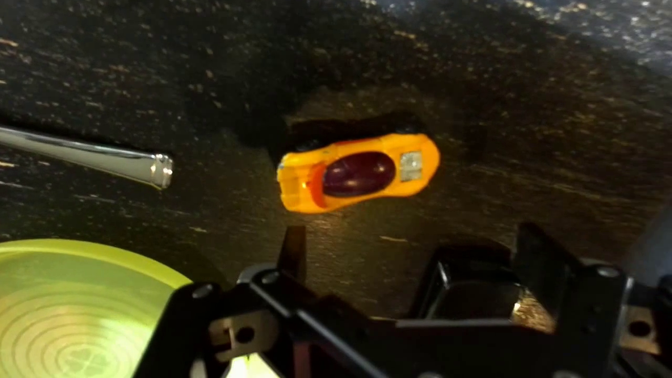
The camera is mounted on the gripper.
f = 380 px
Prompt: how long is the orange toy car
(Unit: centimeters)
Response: About 7 centimetres

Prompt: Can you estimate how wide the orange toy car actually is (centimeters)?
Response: About 3 centimetres

